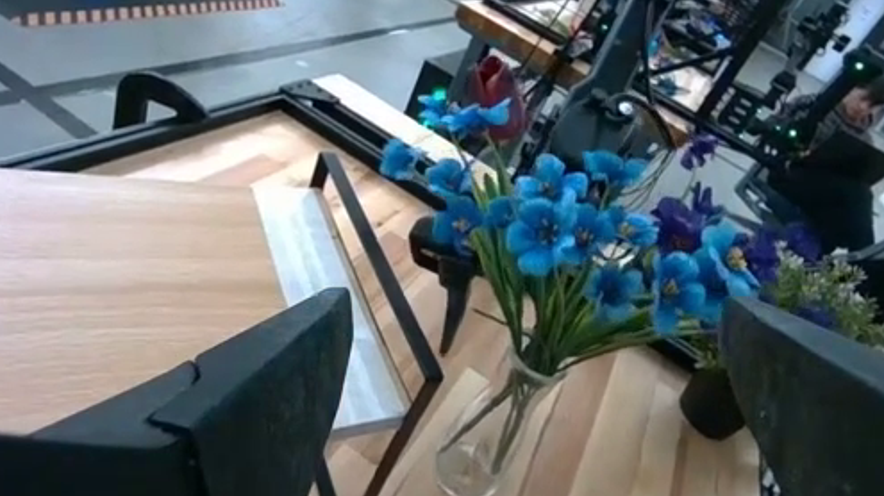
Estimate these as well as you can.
Please state the horizontal and vertical adjustment that aligns the gripper's axis with the vase @ (475, 455).
The lateral and vertical move bringing the gripper in line with the vase @ (475, 455) is 2.6 centimeters to the left and 29.2 centimeters down.
How far away along the pointing direction is the vase @ (475, 455) from the gripper fingertips?
Moving straight along its axis, the tool tip reaches the level of the vase @ (475, 455) after 28.8 centimeters.
